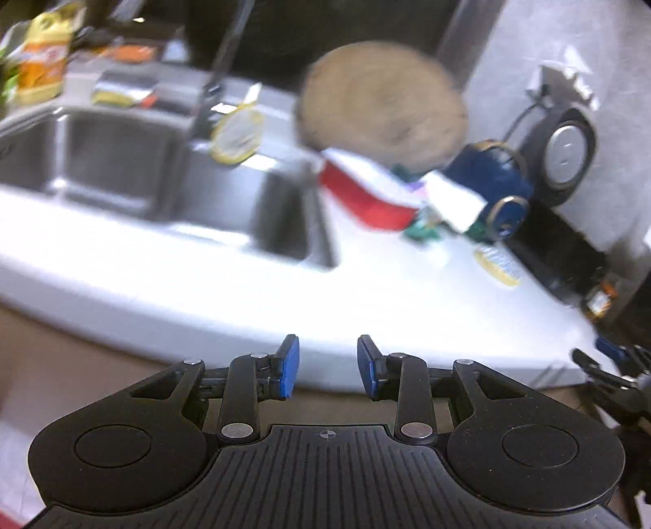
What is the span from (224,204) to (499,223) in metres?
0.590

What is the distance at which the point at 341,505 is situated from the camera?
0.133 ft

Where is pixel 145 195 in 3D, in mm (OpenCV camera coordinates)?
(-400, -163, 576)

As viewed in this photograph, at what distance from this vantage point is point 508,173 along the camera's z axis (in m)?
0.546

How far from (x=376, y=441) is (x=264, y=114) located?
0.713 m

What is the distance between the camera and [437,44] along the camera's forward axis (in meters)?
0.626

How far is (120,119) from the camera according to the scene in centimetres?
49.2

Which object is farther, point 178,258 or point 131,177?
point 131,177

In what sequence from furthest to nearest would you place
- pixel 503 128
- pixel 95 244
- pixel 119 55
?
pixel 503 128 > pixel 119 55 > pixel 95 244

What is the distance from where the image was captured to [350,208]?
46.0cm

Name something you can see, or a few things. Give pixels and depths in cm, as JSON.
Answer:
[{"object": "steel sink", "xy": [122, 163], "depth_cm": 53.5}, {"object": "tissue", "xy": [456, 200], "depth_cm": 59.0}, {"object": "white counter", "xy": [204, 281], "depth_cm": 23.6}]

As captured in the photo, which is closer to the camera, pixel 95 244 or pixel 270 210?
pixel 95 244

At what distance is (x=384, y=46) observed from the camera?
1.839ft

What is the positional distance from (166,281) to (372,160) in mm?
553

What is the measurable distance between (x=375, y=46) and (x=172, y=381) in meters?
0.743

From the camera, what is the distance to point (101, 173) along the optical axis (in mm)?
535

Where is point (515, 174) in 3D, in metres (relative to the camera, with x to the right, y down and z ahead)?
(0.406, -0.203, 0.545)

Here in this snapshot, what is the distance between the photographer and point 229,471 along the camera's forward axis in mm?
47
